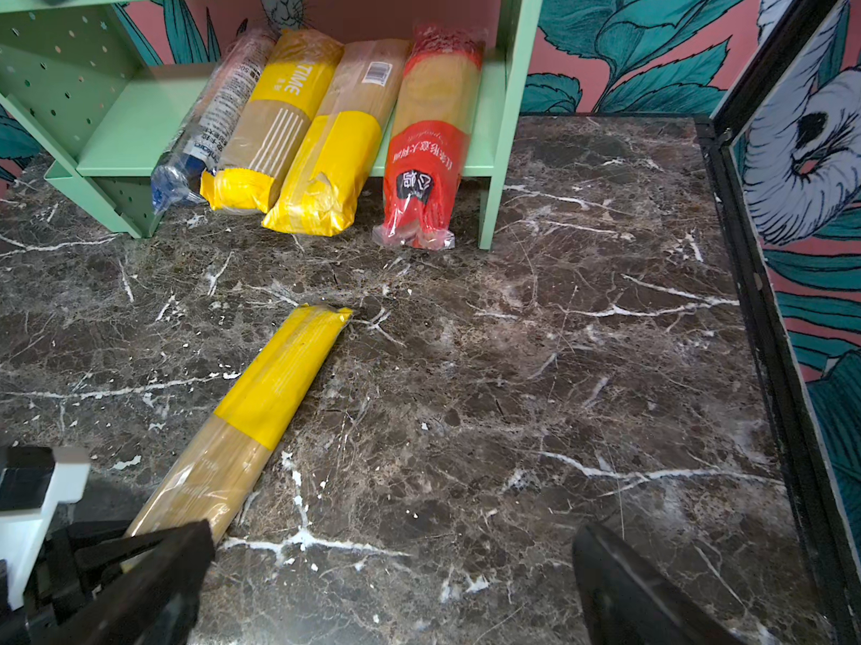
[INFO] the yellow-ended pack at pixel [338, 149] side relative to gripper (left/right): left
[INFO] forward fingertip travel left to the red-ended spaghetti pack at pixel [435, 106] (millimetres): 329
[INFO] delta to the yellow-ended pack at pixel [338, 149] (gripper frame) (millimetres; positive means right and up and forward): -43, +79, +309
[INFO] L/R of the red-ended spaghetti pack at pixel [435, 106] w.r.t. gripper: right
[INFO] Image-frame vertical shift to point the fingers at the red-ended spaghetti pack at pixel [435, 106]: up
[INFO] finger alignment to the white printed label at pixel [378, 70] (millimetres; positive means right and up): -7, +149
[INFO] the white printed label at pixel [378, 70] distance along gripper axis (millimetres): 405
